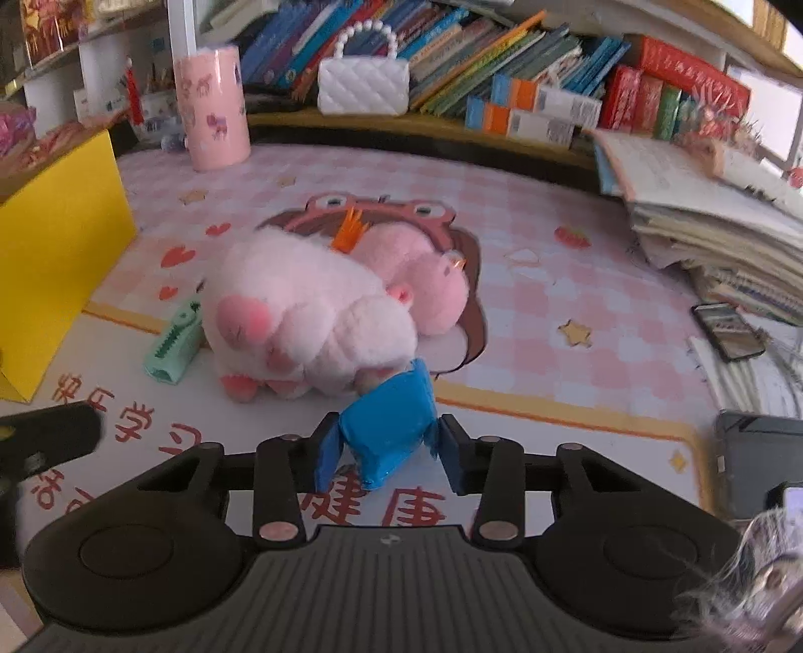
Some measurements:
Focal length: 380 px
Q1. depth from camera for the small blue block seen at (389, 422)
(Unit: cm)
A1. 13.3 centimeters.

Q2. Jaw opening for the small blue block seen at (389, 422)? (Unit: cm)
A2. 3.6 centimeters.

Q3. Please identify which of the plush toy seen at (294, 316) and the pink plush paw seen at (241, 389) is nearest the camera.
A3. The plush toy.

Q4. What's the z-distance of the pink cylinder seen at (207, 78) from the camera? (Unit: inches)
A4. 13.4 inches.

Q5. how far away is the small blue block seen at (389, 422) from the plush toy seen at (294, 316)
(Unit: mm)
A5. 56 millimeters.

